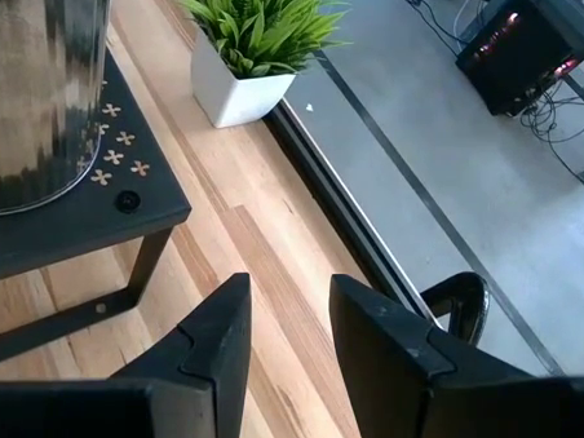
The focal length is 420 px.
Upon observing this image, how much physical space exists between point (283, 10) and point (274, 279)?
0.655 ft

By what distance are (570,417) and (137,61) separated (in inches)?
16.45

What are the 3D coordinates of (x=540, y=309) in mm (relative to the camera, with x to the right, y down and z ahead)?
(1032, 377, 1827)

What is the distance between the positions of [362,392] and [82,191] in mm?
122

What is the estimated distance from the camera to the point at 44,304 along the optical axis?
0.248 meters

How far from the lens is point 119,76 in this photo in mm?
186

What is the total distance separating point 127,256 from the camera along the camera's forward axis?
28.6 centimetres

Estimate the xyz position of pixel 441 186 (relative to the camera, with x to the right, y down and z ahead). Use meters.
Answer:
(0.669, -0.146, 1.952)

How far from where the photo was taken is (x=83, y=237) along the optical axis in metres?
0.143

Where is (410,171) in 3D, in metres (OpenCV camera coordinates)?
(0.520, -0.212, 1.909)

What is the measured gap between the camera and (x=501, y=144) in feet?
7.820

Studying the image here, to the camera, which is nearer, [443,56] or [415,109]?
[415,109]

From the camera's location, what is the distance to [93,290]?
266 millimetres

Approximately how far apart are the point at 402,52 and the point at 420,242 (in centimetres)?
127.3

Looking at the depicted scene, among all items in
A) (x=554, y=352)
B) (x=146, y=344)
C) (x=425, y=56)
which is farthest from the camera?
(x=425, y=56)

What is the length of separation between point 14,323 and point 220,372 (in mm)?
238

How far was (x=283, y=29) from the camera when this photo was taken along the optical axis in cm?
30.5

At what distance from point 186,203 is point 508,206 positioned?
2222mm

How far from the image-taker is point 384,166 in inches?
72.95

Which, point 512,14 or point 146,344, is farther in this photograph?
point 512,14

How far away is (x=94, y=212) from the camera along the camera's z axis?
0.149m

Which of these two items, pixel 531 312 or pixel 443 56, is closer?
pixel 531 312

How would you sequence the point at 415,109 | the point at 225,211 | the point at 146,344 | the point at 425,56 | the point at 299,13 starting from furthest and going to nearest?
the point at 425,56 → the point at 415,109 → the point at 225,211 → the point at 299,13 → the point at 146,344
